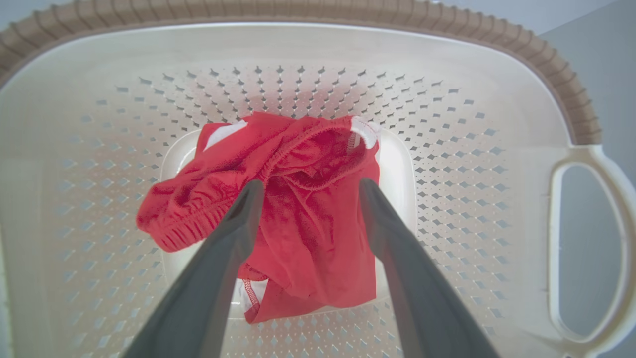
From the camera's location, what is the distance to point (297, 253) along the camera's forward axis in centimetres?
22.4

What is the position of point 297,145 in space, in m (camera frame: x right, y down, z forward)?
(-0.016, -0.023, 0.207)

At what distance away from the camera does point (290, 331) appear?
9.37 inches

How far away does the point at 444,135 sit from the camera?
0.201 metres

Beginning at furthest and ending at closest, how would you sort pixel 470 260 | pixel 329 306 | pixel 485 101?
pixel 329 306 → pixel 470 260 → pixel 485 101

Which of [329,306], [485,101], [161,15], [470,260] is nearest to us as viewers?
[161,15]

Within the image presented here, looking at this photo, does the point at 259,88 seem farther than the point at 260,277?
No

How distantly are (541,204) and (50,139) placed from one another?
0.283 meters

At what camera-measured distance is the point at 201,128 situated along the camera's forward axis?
21.7 centimetres

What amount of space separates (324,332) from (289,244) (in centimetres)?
9.6

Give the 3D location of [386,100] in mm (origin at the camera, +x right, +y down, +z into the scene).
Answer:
(52, -55, 183)

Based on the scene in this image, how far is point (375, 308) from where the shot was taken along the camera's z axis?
0.828 feet

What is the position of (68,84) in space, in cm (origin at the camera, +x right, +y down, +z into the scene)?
(-12.0, -4.4, 11.3)

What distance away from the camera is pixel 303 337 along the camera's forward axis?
23.2 centimetres

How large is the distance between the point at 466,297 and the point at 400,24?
210mm

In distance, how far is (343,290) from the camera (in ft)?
0.763

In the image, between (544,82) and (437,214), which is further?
(437,214)

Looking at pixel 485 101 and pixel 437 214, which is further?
pixel 437 214

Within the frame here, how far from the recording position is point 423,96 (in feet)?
0.556

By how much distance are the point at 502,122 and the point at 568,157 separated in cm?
4.0

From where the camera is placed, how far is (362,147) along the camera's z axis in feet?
0.726

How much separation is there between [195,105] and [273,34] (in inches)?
3.76
